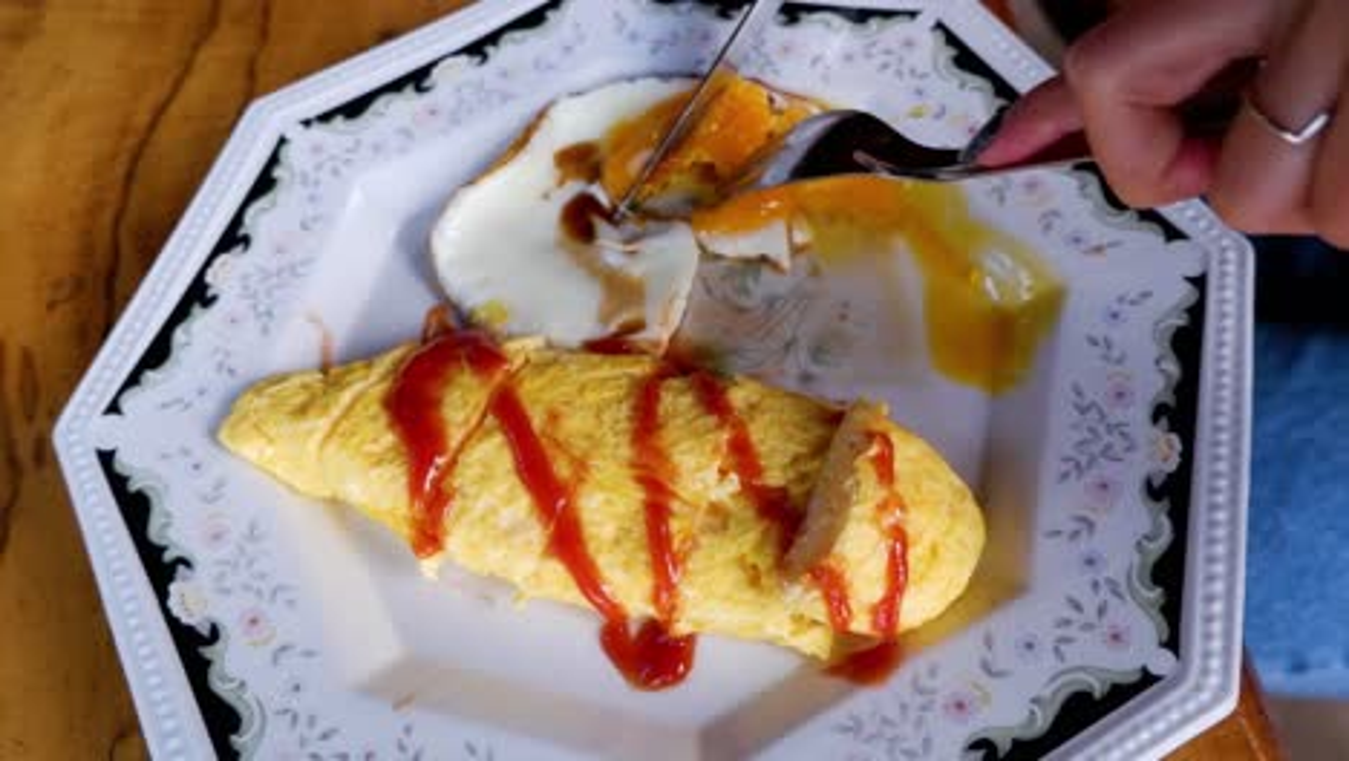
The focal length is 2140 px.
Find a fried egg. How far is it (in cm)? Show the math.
Pixel: (569, 194)
Edge pixels: (459, 306), (776, 93)
Size in pixels = √((776 − 459)² + (306 − 93)²) = 382 px
Real size ≈ 8.0 cm
Depth = focal length × real size ÷ size in pixels = 2140 × 8.0 ÷ 382 = 44.8 cm
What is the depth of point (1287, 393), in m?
0.45
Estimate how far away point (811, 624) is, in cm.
39.0
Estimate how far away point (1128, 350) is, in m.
0.41
